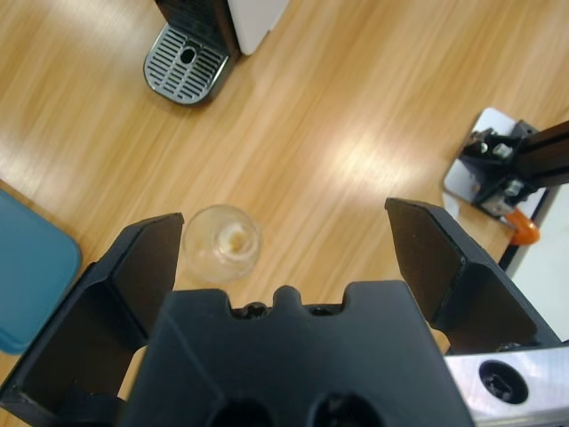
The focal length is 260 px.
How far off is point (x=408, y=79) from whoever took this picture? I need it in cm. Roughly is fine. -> It's roughly 32 centimeters from the lens.
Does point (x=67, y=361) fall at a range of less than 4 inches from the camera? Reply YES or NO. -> YES
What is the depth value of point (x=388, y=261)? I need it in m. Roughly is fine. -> Roughly 0.32 meters from the viewpoint.
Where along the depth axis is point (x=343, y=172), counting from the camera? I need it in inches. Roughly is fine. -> It's roughly 13 inches from the lens.
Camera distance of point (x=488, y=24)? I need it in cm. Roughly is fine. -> 32 centimeters.
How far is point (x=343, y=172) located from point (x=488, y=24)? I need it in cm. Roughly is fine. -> I'd say 26 centimeters.
